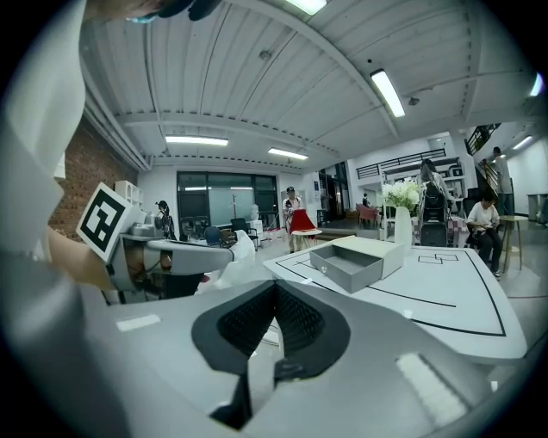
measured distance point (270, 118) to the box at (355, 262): 2.8 meters.
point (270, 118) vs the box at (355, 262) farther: Point (270, 118).
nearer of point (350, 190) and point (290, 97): Point (290, 97).
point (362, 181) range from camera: 4.2 meters.
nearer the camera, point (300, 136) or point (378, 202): Point (300, 136).
